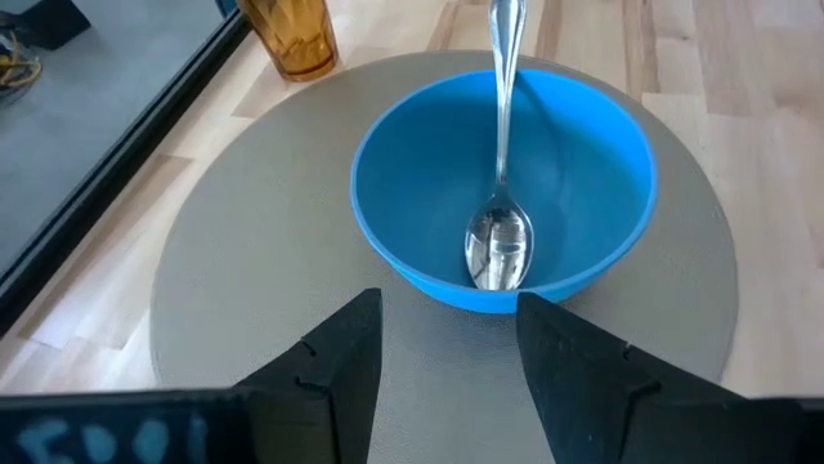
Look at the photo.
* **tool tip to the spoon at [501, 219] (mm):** 141
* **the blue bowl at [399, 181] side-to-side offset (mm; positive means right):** -20
